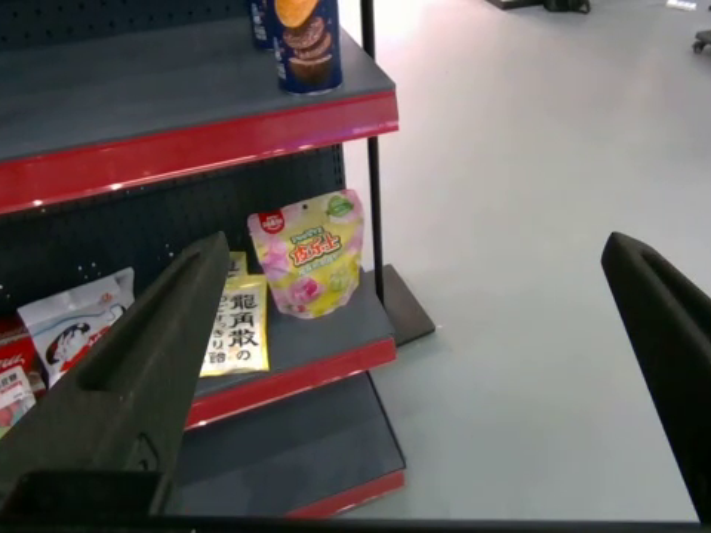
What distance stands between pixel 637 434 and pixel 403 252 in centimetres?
84.5

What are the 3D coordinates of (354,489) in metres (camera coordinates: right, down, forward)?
(0.002, 0.476, 1.039)

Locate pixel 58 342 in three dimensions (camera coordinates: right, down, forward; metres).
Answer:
(-0.447, 0.116, 0.759)

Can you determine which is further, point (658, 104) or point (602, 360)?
point (658, 104)

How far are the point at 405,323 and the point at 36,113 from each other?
1.060m

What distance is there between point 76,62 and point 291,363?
0.488m

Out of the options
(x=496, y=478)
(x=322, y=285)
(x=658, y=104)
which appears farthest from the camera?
(x=658, y=104)

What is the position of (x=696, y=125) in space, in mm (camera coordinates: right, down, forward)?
(1586, -656, 2179)

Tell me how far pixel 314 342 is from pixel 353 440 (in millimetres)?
416

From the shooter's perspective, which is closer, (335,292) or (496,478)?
(335,292)

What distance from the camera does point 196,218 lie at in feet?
2.896

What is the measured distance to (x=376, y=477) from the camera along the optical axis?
1.052 metres

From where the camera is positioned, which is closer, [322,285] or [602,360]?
[322,285]

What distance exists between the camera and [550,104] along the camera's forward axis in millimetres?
2279

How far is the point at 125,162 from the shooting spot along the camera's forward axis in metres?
0.447

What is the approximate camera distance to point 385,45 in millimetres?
2733

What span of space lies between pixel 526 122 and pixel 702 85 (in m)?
1.085

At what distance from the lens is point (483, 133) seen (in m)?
2.118

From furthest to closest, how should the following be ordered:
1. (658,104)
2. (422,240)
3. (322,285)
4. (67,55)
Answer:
(658,104) > (422,240) > (322,285) > (67,55)

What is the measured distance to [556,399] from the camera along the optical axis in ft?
4.083

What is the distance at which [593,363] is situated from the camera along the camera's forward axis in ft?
4.321

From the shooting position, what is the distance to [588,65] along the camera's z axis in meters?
2.562

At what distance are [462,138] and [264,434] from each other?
4.986 ft
